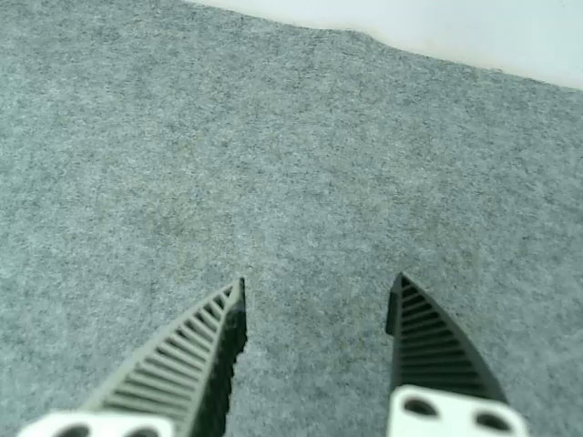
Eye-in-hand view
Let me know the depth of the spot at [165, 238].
9.0 inches or so.
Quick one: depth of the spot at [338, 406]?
Looks like 7.5 inches.
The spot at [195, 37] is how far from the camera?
Depth: 12.1 inches.
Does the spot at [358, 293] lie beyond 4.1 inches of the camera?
yes
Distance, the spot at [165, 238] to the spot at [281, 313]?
The distance is about 3.0 inches.
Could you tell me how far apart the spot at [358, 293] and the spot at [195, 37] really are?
roughly 8.8 inches
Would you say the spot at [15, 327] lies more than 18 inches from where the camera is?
no
